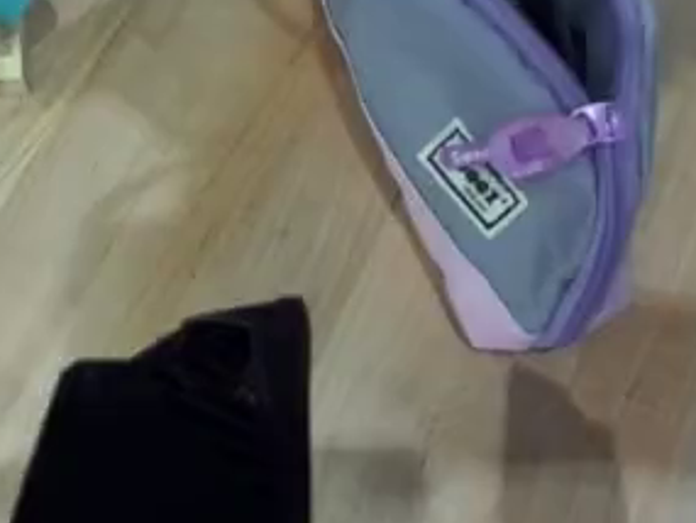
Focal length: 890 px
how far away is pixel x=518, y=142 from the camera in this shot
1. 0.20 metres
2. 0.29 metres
2
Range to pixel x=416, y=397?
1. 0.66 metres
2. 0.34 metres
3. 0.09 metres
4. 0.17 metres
2
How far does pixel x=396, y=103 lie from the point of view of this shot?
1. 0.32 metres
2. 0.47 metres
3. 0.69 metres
1
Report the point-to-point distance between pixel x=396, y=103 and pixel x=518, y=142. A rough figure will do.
0.05 metres.
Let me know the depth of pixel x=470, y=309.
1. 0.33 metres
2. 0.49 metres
1
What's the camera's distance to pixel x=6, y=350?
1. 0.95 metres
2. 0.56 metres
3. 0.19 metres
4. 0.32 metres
4
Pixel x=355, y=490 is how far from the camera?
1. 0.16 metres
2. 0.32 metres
2
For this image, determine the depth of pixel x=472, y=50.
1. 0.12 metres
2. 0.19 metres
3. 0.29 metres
3
